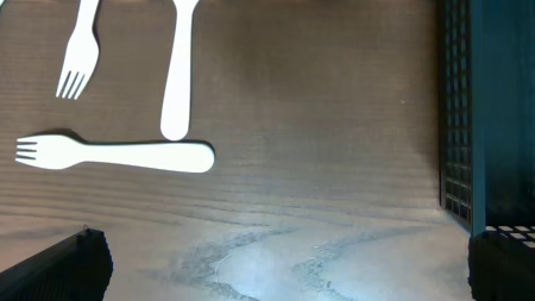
1. Which side of the white plastic fork located at (49, 151), right or left from the camera's view, is farther from the white handle located at (168, 156) for a hand to reach in?
(a) left
(b) right
(a) left
2. Pulling the white plastic fork located at (49, 151) to centre it in the picture: is the trailing edge its left or right side?
(a) right
(b) left
(b) left
